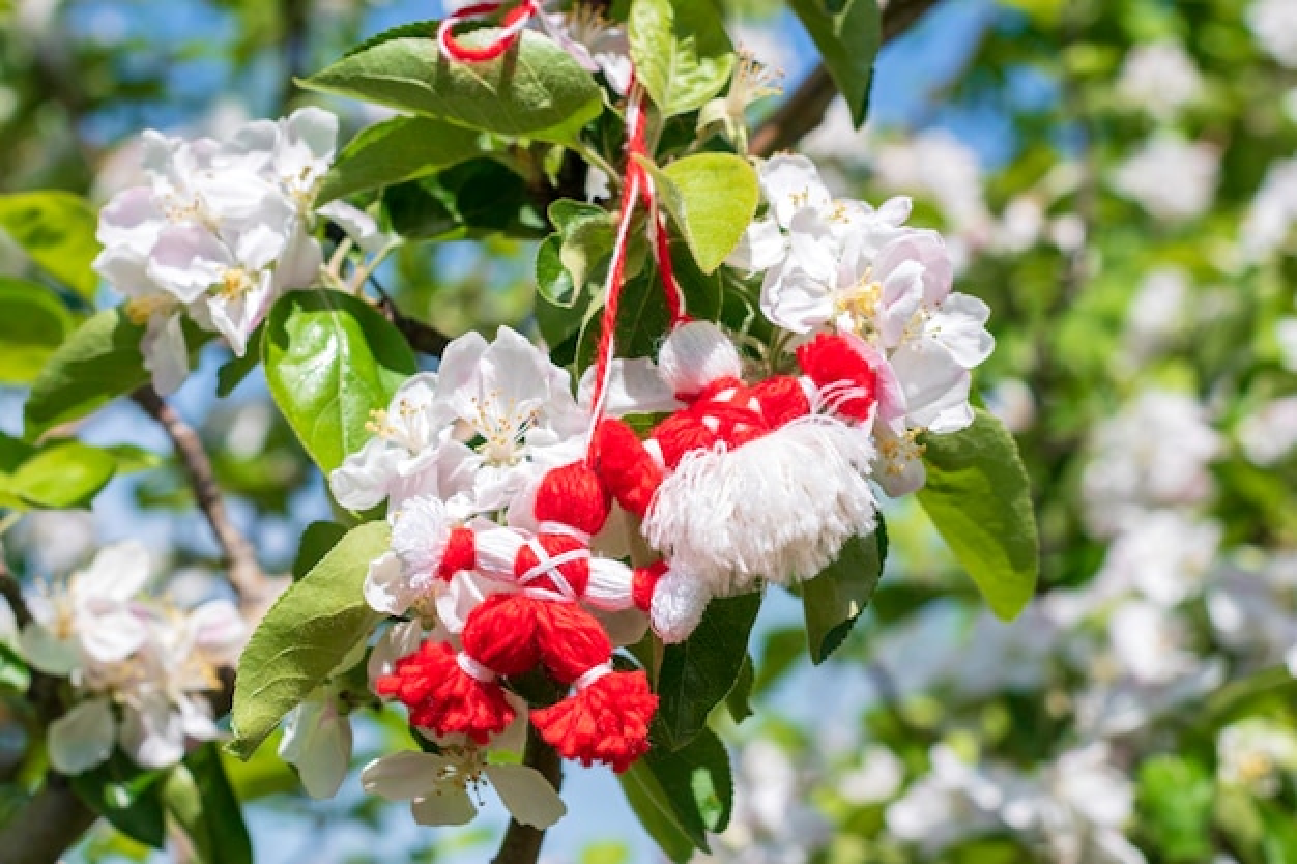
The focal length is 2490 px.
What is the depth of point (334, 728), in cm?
52.5
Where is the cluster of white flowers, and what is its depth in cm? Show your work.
Pixel: (871, 301)
Opposite edges: (771, 160), (958, 429)
Apparent size = √((958 − 771)² + (429 − 160)²) = 328 px
True size ≈ 6.6 cm
Distance = focal length × true size / apparent size = 2490 × 6.6 / 328 = 50.1 cm
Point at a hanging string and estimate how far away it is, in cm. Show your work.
Pixel: (620, 255)
Opposite edges: (587, 458), (641, 90)
Apparent size = √((641 − 587)² + (458 − 90)²) = 372 px
True size ≈ 7.6 cm
Distance = focal length × true size / apparent size = 2490 × 7.6 / 372 = 50.9 cm
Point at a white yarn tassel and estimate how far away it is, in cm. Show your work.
Pixel: (765, 506)
Opposite edges: (655, 545), (869, 467)
Apparent size = √((869 − 655)² + (545 − 467)²) = 228 px
True size ≈ 4.1 cm
Distance = focal length × true size / apparent size = 2490 × 4.1 / 228 = 44.8 cm
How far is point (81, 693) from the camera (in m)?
0.667
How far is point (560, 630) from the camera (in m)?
0.450
